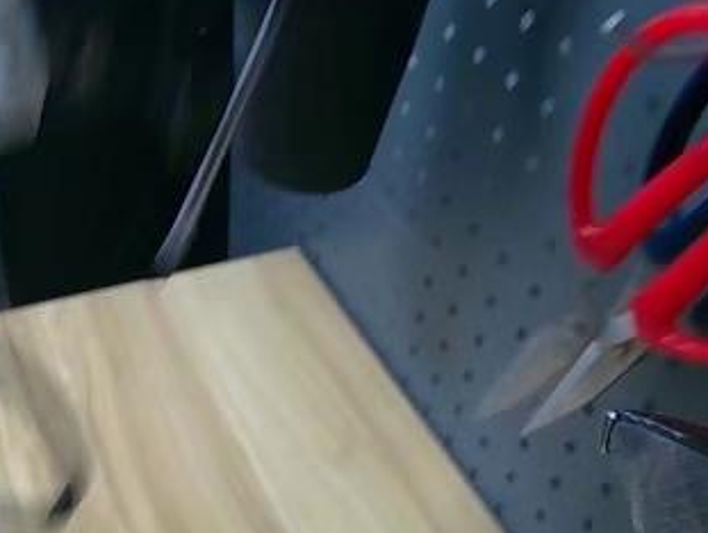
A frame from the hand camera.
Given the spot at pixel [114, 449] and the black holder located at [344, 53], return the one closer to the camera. black holder located at [344, 53]
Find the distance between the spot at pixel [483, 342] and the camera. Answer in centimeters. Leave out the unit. 42.9
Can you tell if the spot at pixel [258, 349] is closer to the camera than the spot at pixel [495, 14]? no
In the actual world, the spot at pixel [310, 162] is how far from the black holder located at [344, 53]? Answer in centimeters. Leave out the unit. 5.1
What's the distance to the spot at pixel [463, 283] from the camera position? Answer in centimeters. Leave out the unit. 43.8
